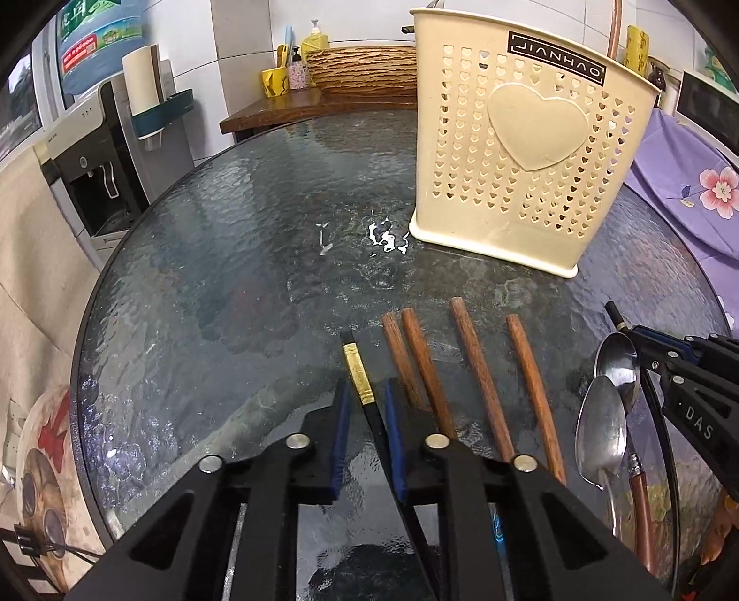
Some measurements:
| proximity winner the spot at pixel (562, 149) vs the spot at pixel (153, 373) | The spot at pixel (562, 149). |
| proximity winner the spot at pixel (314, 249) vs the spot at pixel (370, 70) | The spot at pixel (314, 249). |
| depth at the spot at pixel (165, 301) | 0.173 m. |
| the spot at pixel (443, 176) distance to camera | 0.159 m. |
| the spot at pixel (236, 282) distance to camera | 0.181 m. |
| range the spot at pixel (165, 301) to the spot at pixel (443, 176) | 0.208 m. |
